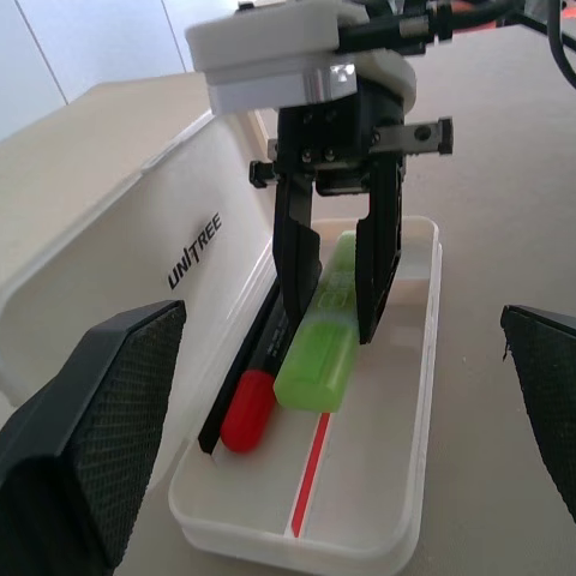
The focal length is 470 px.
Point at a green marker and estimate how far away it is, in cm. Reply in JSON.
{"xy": [311, 381], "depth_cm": 17.3}
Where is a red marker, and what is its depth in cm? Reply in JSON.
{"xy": [253, 402], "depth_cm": 19.0}
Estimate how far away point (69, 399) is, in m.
0.06
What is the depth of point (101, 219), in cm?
15.6
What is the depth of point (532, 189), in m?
0.30
